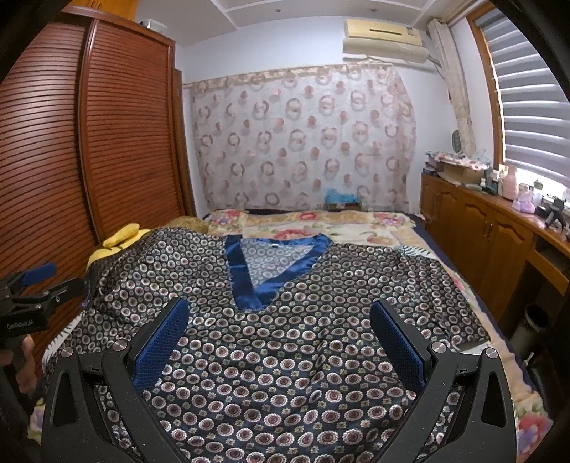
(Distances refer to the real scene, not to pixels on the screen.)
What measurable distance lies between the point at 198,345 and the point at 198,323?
0.144 ft

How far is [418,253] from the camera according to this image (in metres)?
0.40

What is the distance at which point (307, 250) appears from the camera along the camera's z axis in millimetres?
463

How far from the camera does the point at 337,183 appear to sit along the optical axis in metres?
2.08

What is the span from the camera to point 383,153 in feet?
6.09

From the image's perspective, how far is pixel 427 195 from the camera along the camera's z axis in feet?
5.87

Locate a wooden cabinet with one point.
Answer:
(480, 235)

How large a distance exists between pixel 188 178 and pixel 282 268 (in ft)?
7.07

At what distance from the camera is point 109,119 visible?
2.267 ft

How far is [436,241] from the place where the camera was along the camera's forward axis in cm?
165.0

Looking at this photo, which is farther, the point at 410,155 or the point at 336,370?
the point at 410,155

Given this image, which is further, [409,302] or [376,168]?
[376,168]

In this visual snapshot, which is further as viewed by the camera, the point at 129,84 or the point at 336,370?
the point at 129,84

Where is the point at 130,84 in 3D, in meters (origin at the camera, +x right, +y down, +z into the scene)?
(-0.791, -0.806, 0.747)

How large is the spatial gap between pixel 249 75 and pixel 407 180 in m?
1.93

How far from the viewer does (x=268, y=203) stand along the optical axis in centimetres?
227.9

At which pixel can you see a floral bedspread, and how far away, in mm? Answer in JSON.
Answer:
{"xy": [320, 221], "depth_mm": 1395}

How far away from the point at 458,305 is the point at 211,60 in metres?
2.74

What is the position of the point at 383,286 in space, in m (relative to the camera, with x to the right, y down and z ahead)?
(0.166, 0.080, 0.316)
